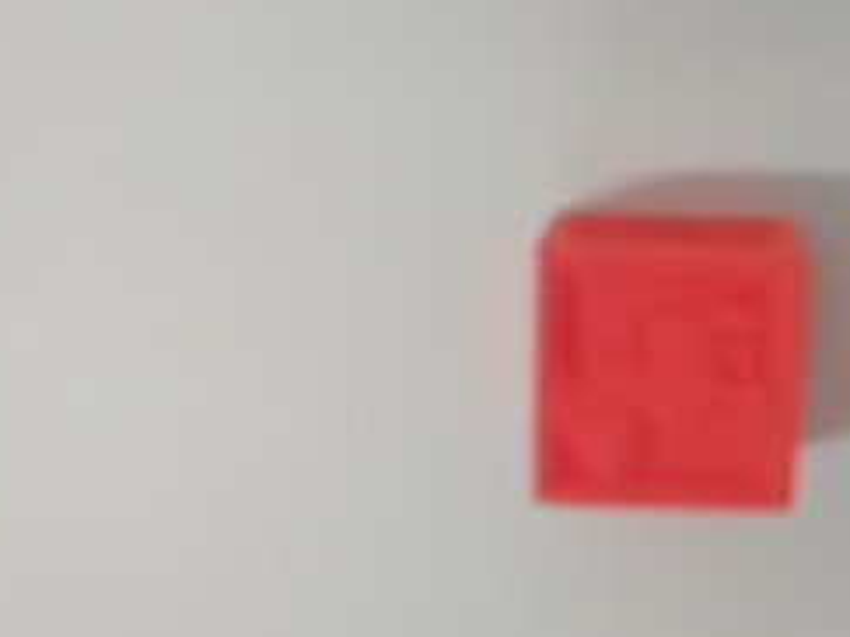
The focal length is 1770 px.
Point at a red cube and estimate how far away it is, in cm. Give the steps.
Pixel: (669, 313)
Edge pixels: (541, 358), (800, 365)
Size in the image = sqrt((800 - 541)^2 + (365 - 358)^2) = 259 px
Physical size: about 5.2 cm
Depth = focal length * physical size / size in the image = 1770 * 5.2 / 259 = 35.5 cm
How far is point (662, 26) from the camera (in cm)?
38.6
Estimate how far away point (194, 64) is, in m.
0.391
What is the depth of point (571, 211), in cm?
39.7
